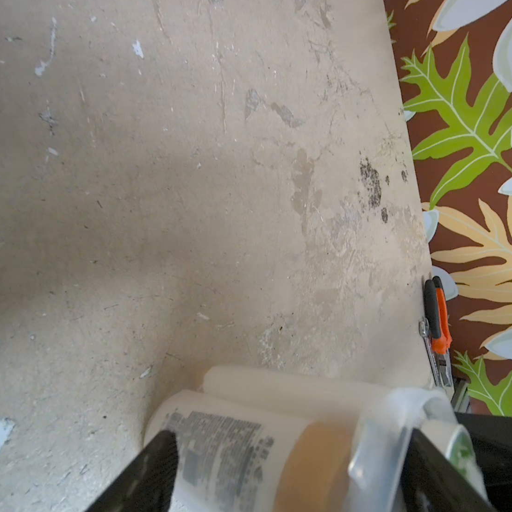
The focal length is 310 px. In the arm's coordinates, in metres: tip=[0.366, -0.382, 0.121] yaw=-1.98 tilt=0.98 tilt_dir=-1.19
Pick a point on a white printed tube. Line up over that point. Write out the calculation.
White printed tube: at (225, 454)
Going straight down, the gripper lands at: (145, 395)
Gap right in the picture ≈ 0.003 m
Gap up in the picture ≈ -0.012 m
Picture right, in the arm's axes = (cos(yaw), sin(yaw)) = (cos(-1.98), sin(-1.98)) = (-0.398, -0.917)
Picture up, in the arm's axes = (-sin(yaw), cos(yaw)) = (0.917, -0.398)
Move = gap right × picture right + gap up × picture up = 0.003 × (-0.398, -0.917) + (-0.012) × (0.917, -0.398) = (-0.012, 0.002) m
Goal = tip + move = (0.366, -0.382) + (-0.012, 0.002) = (0.354, -0.380) m
Length of the move = √((-0.012)² + 0.002²) = 0.012 m
Lined up before the move (within 0.02 m)? 0.012 < 0.02, so yes
